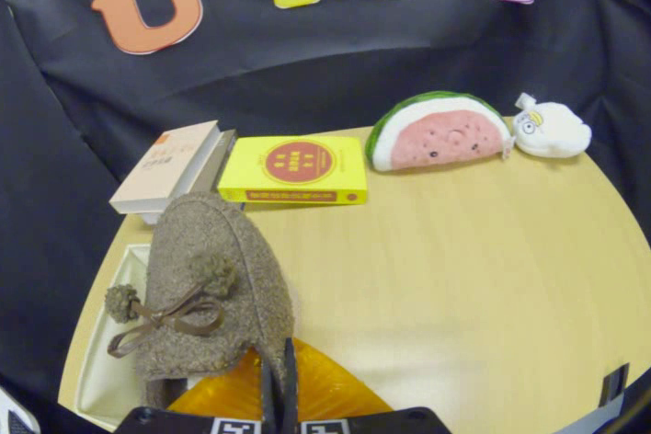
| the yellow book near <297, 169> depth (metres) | 0.55 |
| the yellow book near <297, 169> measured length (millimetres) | 265 |
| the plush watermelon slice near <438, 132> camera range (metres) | 0.49 |
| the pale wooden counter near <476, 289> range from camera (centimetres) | 35 |
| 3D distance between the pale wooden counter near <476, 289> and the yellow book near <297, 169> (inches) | 15 |
